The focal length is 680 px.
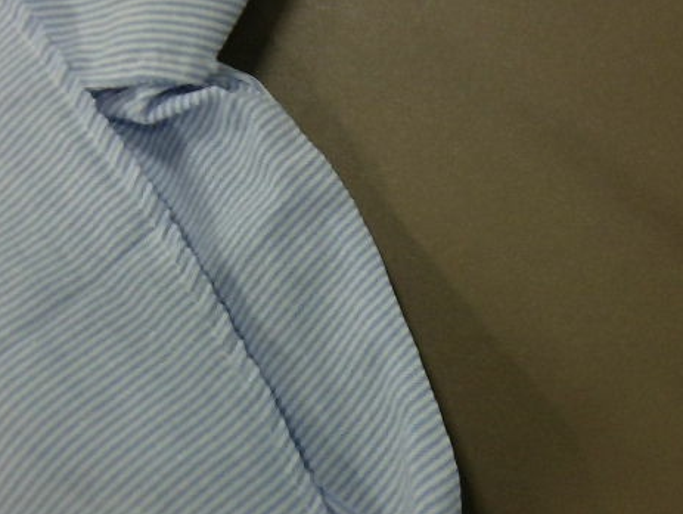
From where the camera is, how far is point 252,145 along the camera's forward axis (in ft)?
0.615

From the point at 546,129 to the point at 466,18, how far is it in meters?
0.038

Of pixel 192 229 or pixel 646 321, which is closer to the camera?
pixel 646 321

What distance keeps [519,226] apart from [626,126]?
3.7 cm

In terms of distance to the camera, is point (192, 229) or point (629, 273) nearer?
point (629, 273)

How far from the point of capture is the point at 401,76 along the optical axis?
187mm

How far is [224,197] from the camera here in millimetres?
188

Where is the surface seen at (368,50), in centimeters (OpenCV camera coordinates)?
(0.7, -5.7, 19.0)

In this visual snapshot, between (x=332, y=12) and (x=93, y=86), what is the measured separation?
71 mm

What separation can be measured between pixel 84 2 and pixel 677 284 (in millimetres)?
181

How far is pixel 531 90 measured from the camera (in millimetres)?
180

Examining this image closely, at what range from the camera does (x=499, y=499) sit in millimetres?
167

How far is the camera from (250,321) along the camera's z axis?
0.182m

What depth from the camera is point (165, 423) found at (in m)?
0.177

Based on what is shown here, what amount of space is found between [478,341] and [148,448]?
8.9 centimetres

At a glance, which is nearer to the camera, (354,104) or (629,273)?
(629,273)

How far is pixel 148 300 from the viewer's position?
18.4cm

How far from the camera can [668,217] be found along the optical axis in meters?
0.168

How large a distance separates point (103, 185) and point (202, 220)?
0.029 metres

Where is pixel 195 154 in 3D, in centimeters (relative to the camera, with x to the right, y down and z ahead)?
(-4.0, -2.8, 19.2)

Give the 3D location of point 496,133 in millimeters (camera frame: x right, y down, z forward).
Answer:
(41, -32, 180)
